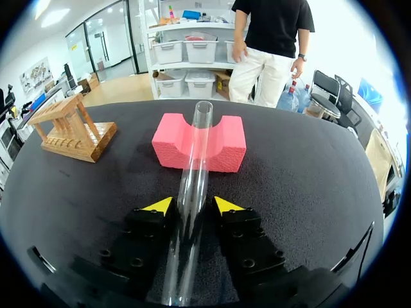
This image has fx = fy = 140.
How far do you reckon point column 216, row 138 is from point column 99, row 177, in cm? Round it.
My estimate is 14 cm.
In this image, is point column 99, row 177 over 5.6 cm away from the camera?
yes
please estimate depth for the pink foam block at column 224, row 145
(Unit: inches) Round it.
It's 4 in away.
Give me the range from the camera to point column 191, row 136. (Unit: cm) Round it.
13 cm, roughly.
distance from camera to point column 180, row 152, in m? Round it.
Roughly 0.12 m from the viewpoint.
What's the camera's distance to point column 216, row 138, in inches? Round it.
Maybe 5 in.
